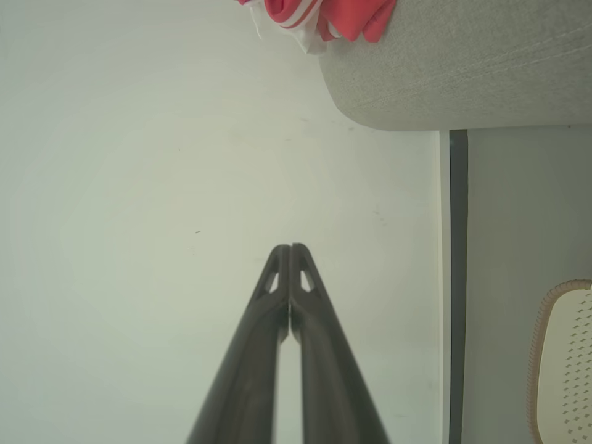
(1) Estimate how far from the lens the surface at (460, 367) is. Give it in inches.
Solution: Somewhere near 28.3 inches.
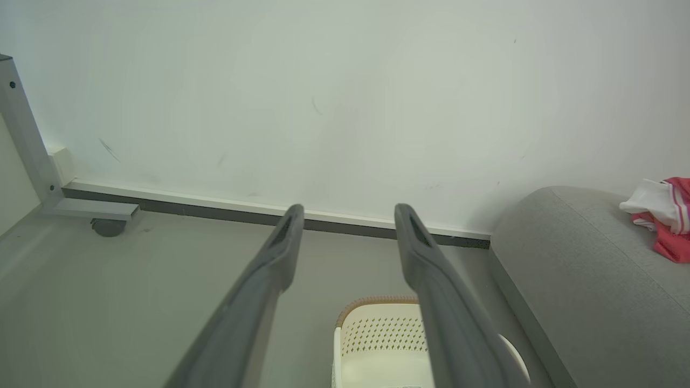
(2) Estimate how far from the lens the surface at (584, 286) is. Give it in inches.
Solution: Somewhere near 19.4 inches.
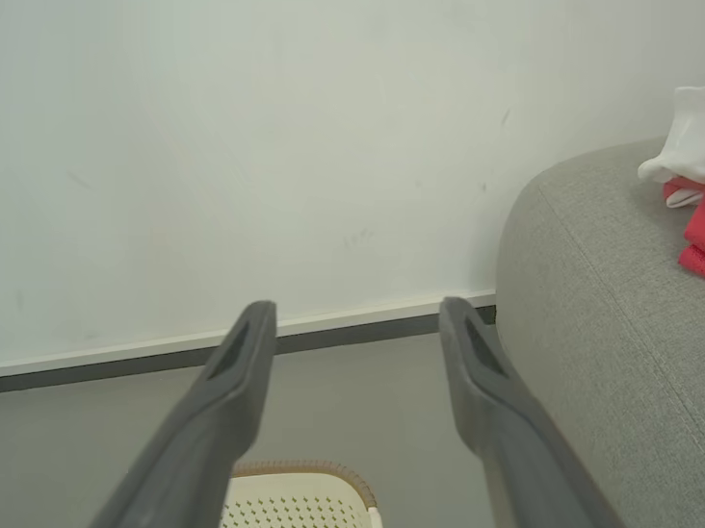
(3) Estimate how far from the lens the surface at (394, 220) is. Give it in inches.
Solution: Somewhere near 28.2 inches.
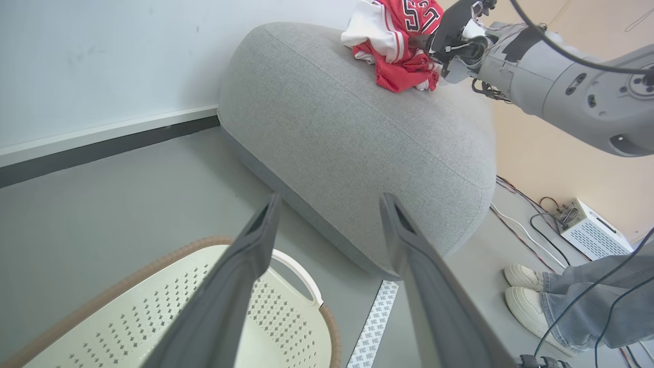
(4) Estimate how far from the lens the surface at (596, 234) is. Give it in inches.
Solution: Somewhere near 44.1 inches.
